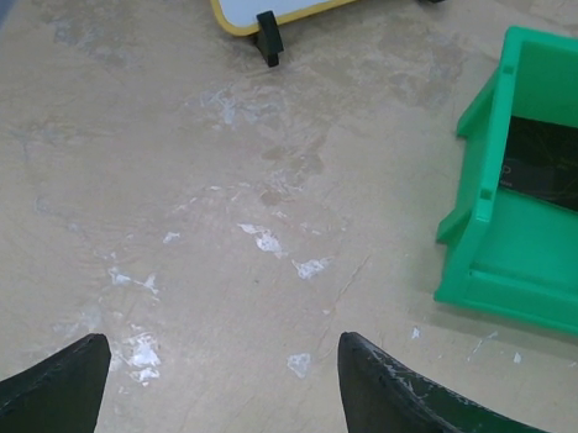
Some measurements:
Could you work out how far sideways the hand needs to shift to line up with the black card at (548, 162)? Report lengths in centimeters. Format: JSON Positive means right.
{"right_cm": 23.8}
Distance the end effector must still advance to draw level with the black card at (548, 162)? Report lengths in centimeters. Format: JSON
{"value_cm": 21.6}
